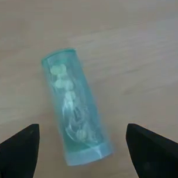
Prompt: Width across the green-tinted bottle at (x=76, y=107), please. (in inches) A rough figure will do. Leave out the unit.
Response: 1

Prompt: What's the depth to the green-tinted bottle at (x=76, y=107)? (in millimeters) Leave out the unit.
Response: 114

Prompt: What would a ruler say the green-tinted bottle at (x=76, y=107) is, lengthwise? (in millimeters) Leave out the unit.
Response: 72

